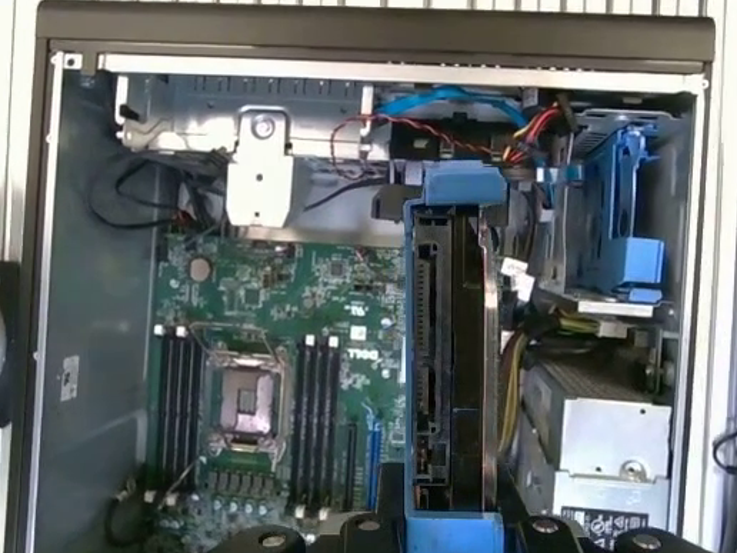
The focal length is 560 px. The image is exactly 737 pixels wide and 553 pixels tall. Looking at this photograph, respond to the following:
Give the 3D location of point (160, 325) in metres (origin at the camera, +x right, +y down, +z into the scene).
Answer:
(-0.182, 0.042, 0.504)

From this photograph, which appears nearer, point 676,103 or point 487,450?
point 487,450

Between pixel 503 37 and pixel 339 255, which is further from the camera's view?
pixel 339 255

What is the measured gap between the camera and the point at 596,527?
0.327 metres

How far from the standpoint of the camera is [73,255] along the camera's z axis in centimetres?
39.6

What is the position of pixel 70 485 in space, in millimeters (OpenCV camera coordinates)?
(-215, 151, 418)

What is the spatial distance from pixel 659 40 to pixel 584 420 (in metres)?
0.227

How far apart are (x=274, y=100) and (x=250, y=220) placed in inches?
3.56

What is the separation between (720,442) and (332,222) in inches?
15.45

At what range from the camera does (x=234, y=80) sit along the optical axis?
16.42 inches

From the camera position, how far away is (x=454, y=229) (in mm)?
112

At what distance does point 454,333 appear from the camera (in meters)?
0.111

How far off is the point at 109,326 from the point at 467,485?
1.343 feet

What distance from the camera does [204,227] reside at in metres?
0.517

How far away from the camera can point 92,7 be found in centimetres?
36.0

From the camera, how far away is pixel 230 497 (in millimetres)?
512

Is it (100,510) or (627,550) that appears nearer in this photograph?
(627,550)
